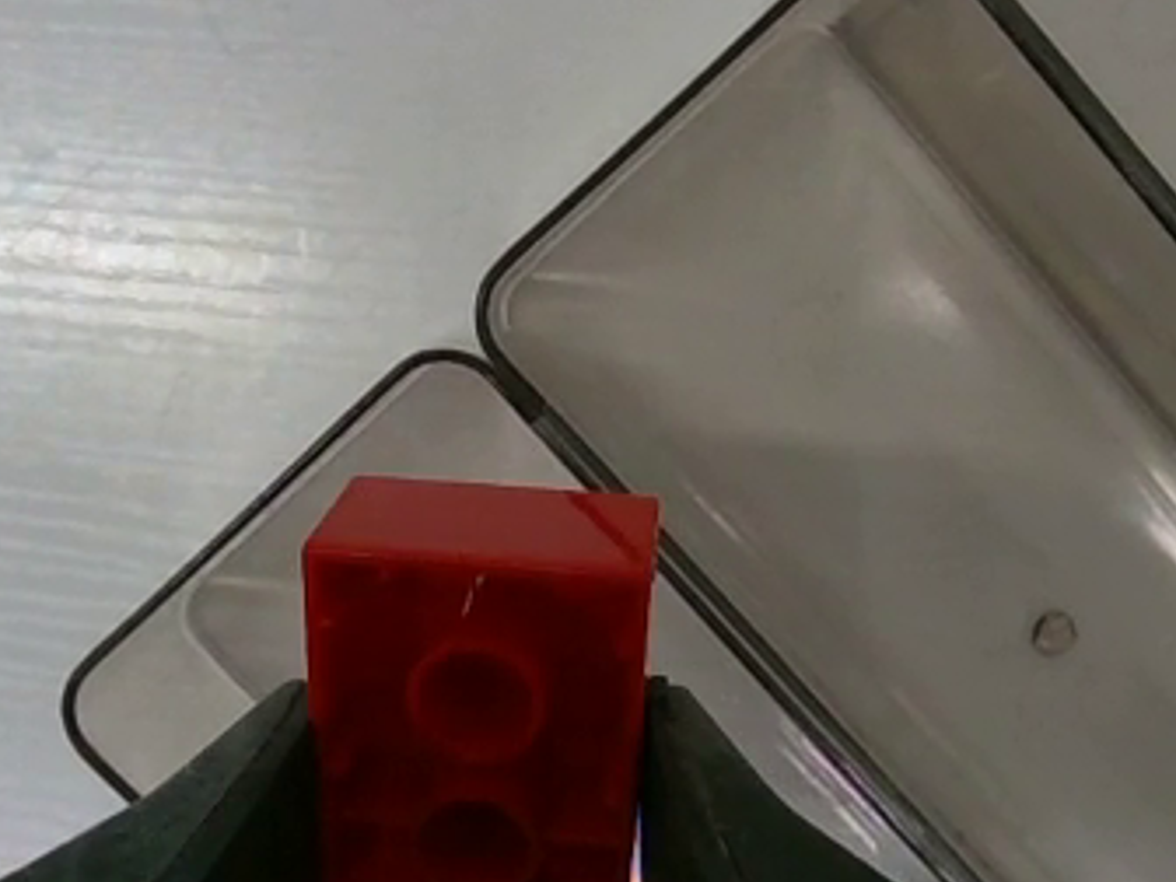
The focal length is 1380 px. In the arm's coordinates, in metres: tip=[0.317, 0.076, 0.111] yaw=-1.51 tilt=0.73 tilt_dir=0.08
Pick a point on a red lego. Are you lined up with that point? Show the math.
Red lego: pixel (477, 610)
Spot straight below the gripper: (481, 715)
Offset right in the image ≈ 0.001 m
Offset up in the image ≈ 0.015 m
Image right, in the arm's axes = (cos(yaw), sin(yaw)) = (cos(-1.51), sin(-1.51)) = (0.061, -0.998)
Image up, in the arm's axes = (-sin(yaw), cos(yaw)) = (0.998, 0.061)
Move = offset right × image right + offset up × image up = 0.001 × (0.061, -0.998) + 0.015 × (0.998, 0.061) = (0.015, 0.000) m
Target = tip + move = (0.317, 0.076) + (0.015, 0.000) = (0.332, 0.076) m
Distance to move = √(0.015² + 0.000²) = 0.015 m
Lined up (within 0.02 m)? 0.015 < 0.02, so yes
